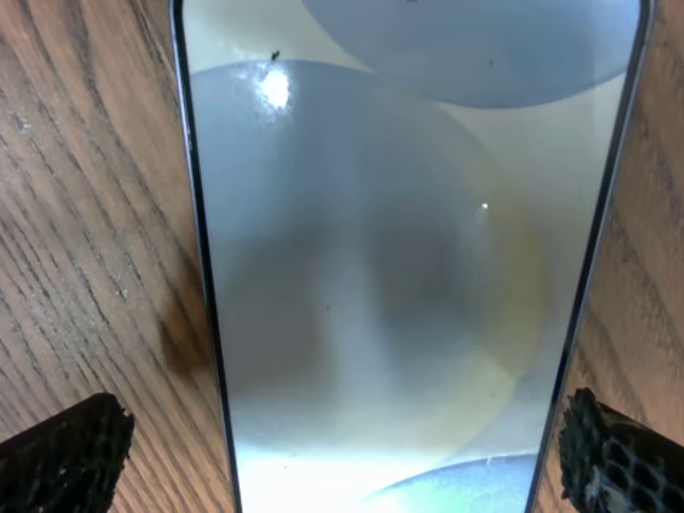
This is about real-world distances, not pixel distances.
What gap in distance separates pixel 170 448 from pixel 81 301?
0.147 feet

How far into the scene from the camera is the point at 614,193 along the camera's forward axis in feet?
0.30

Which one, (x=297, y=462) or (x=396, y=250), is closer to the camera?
(x=396, y=250)

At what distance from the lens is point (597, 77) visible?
0.07m

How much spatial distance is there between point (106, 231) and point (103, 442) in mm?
42

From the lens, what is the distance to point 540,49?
72 millimetres

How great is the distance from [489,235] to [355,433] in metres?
0.05

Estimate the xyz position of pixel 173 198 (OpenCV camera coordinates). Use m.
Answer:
(-0.034, -0.011, 0.093)

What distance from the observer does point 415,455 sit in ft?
0.35

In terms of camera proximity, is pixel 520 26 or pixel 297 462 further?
pixel 297 462

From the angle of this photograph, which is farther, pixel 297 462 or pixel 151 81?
pixel 297 462

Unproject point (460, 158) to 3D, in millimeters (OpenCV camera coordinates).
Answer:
(20, -17, 79)

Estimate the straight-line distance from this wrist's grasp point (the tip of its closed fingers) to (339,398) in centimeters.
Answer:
0.6

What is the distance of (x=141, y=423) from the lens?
11.6cm

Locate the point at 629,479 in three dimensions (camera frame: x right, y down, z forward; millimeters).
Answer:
(48, 38, 76)

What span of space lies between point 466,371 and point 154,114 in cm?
8.0

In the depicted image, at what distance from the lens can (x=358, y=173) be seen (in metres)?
0.08

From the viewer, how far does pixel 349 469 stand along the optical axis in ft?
0.36

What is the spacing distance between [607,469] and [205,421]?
0.289ft

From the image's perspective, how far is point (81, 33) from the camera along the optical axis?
0.08 metres

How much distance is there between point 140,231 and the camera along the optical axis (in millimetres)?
95

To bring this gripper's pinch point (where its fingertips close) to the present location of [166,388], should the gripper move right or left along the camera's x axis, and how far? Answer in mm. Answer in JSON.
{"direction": "left", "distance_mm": 43}

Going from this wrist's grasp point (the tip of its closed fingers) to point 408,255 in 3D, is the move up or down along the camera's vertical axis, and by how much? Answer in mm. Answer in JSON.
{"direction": "up", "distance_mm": 34}

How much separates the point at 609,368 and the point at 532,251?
0.05 metres

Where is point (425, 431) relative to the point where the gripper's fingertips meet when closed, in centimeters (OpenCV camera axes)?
(1.8, 0.5, 0.9)
